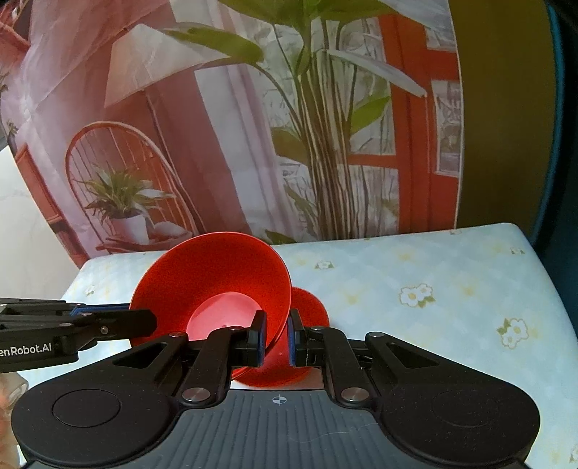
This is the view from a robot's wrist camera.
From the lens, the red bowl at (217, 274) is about 202 millimeters away.
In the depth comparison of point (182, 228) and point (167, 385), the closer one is point (167, 385).
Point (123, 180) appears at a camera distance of 528 millimeters.
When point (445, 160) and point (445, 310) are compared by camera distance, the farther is point (445, 160).
